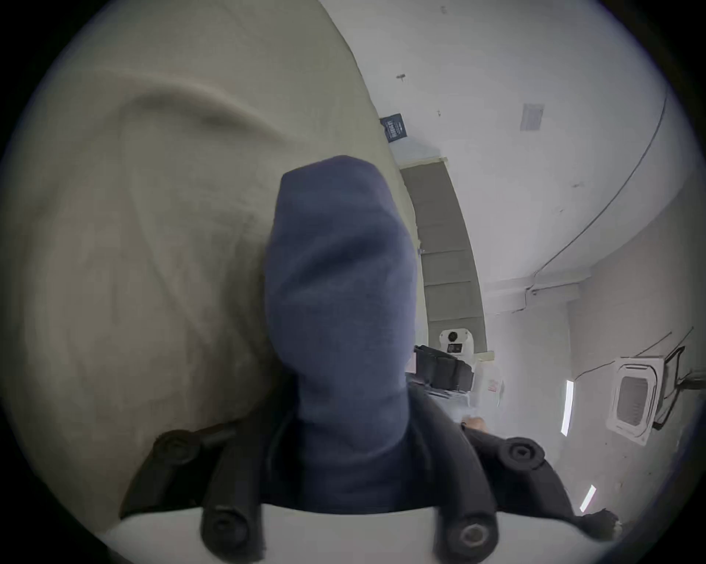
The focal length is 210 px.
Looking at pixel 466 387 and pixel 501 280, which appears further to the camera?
pixel 501 280

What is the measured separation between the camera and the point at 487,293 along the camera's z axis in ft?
15.225

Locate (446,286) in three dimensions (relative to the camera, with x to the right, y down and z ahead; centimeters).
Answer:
(42.7, 1.9, 89.3)

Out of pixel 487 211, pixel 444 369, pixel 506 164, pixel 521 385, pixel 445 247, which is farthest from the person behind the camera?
pixel 521 385

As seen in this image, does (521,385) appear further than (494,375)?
Yes

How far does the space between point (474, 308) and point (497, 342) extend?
509.3cm

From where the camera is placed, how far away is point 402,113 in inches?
33.75

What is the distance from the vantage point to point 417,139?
1.031 meters

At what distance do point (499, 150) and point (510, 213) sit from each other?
3.071 feet

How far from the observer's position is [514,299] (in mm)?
4510

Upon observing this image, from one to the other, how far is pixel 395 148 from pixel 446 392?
1.328 m

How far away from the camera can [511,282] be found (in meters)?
4.220

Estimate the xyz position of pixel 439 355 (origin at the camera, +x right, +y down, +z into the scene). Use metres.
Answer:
(0.094, 0.080, 0.207)

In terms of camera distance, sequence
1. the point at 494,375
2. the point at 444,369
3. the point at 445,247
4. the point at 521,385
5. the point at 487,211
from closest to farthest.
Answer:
the point at 444,369 < the point at 494,375 < the point at 445,247 < the point at 487,211 < the point at 521,385

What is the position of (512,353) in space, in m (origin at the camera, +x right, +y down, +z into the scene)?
(4.124, 1.832, 4.173)

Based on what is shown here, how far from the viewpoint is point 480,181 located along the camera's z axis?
4.339 ft

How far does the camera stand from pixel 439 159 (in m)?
1.112

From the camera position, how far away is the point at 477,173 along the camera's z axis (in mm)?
1250

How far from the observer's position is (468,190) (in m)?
1.440

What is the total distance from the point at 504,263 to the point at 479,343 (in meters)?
3.054

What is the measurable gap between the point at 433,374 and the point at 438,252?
0.852m

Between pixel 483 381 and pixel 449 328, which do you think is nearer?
pixel 483 381

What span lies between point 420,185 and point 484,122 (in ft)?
1.977
